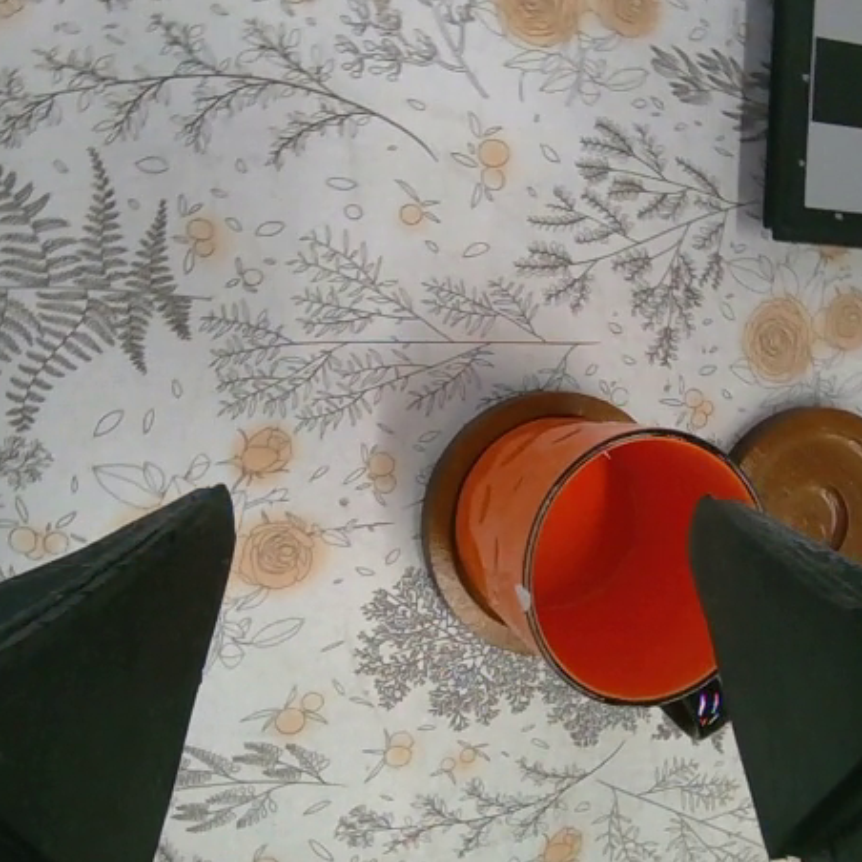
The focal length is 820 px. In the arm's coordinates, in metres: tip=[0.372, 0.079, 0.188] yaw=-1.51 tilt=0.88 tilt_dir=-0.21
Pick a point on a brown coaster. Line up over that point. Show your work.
Brown coaster: pixel (817, 456)
Going straight down, the gripper lands at: (327, 448)
Error right in the image ~ 0.223 m
Error up in the image ~ -0.008 m
Image right, in the arm's axes = (cos(yaw), sin(yaw)) = (cos(-1.51), sin(-1.51)) = (0.061, -0.998)
Image up, in the arm's axes = (-sin(yaw), cos(yaw)) = (0.998, 0.061)
Move = error right * image right + error up * image up = 0.223 * (0.061, -0.998) + (-0.008) * (0.998, 0.061) = (0.006, -0.223) m
Goal = tip + move = (0.372, 0.079) + (0.006, -0.223) = (0.378, -0.144) m
Length of the move = sqrt(0.006**2 + (-0.223)**2) = 0.223 m
Lined up to begin with (within 0.02 m)? 0.223 >= 0.02, so no
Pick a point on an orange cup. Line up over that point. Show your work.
Orange cup: pixel (603, 559)
Going straight down, the gripper lands at: (327, 448)
Error right in the image ~ 0.111 m
Error up in the image ~ -0.047 m
Image right, in the arm's axes = (cos(yaw), sin(yaw)) = (cos(-1.51), sin(-1.51)) = (0.061, -0.998)
Image up, in the arm's axes = (-sin(yaw), cos(yaw)) = (0.998, 0.061)
Move = error right * image right + error up * image up = 0.111 * (0.061, -0.998) + (-0.047) * (0.998, 0.061) = (-0.040, -0.114) m
Goal = tip + move = (0.372, 0.079) + (-0.040, -0.114) = (0.332, -0.035) m
Length of the move = sqrt((-0.040)**2 + (-0.114)**2) = 0.121 m
Lined up to begin with (within 0.02 m)? 0.121 >= 0.02, so no
